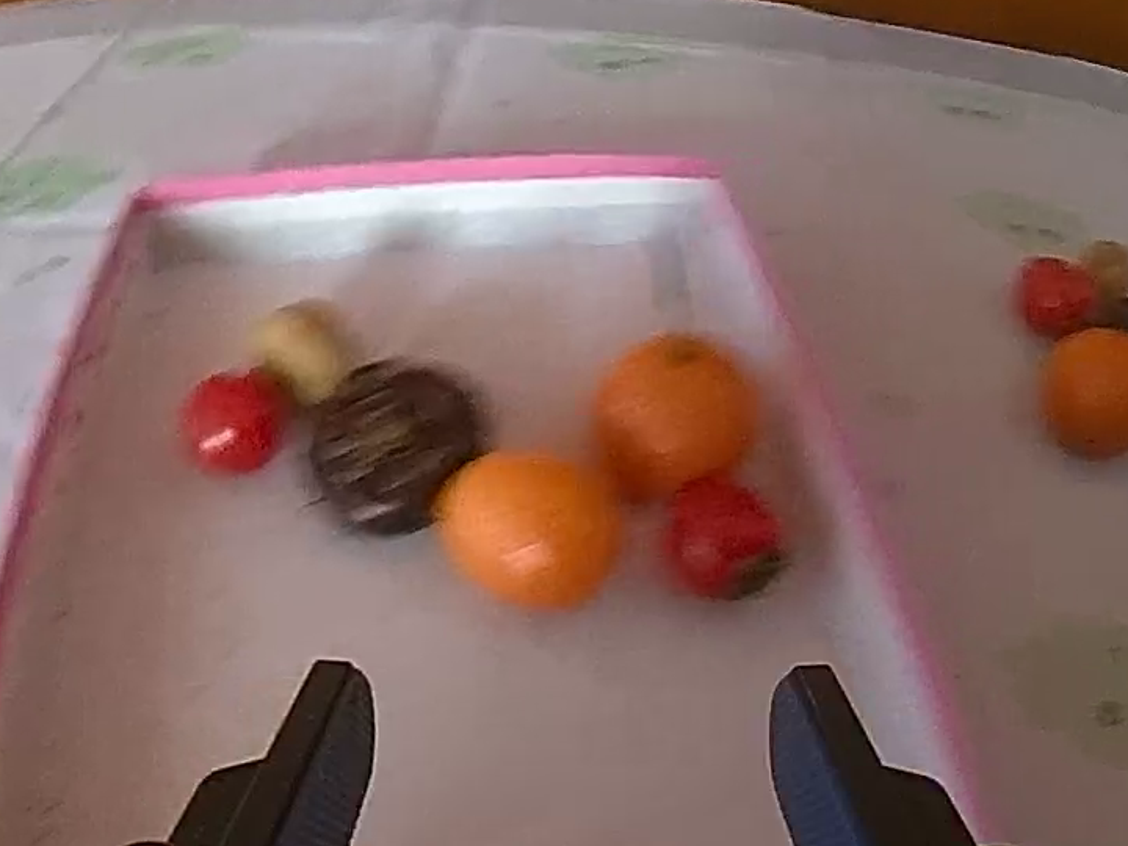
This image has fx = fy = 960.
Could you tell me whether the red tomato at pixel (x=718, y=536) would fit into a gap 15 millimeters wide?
no
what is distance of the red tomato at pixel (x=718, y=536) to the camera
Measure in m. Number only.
0.203
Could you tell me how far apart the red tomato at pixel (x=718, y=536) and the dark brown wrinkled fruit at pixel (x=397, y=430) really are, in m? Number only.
0.075
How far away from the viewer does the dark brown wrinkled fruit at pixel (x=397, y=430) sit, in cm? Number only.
21.5
